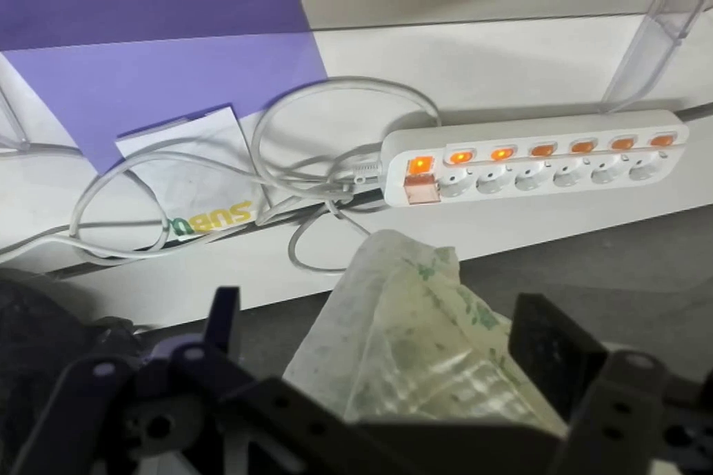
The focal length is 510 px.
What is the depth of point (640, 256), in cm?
70.2
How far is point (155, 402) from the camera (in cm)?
11.1
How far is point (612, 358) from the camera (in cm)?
11.7
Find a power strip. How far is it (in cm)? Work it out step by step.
Pixel: (531, 157)
Edge pixels: (382, 170), (684, 145)
Size in pixels = √((684 − 382)² + (170 − 145)²) = 303 px
Real size ≈ 31.8 cm
Distance from the camera = focal length × real size ÷ size in pixels = 510 × 31.8 ÷ 303 = 53.5 cm
